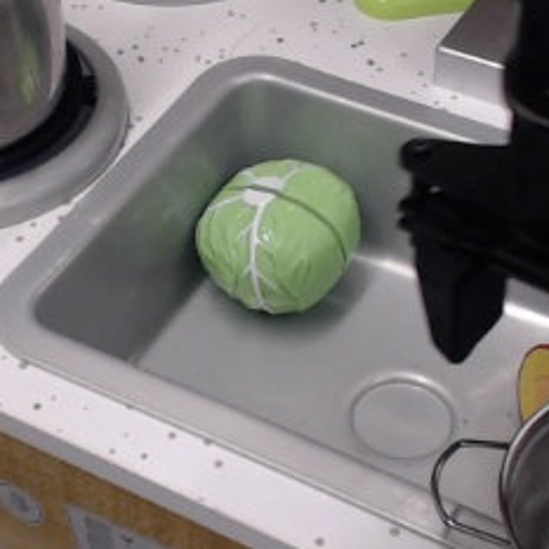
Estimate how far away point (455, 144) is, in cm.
40.4
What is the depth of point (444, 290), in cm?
41.4
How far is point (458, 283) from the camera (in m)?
0.410
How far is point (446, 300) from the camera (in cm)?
41.6
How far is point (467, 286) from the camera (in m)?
0.417
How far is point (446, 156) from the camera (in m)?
0.401
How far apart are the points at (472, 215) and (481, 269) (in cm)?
2.2
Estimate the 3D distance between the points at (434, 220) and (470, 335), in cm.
4.8
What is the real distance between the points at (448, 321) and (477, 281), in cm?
1.4
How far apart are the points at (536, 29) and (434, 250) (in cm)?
8.6
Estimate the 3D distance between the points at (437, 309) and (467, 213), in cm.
3.3
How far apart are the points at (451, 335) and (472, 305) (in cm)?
1.1
